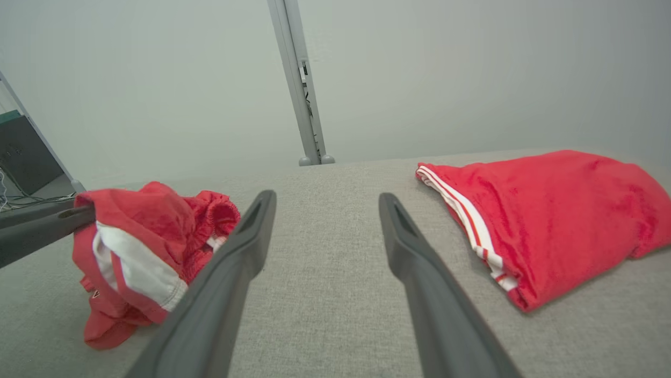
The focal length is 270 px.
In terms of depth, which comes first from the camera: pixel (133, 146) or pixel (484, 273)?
pixel (484, 273)
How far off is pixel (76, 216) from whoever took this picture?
17.7 cm
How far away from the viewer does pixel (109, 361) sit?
20.3 cm
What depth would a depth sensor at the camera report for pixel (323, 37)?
60.6 cm
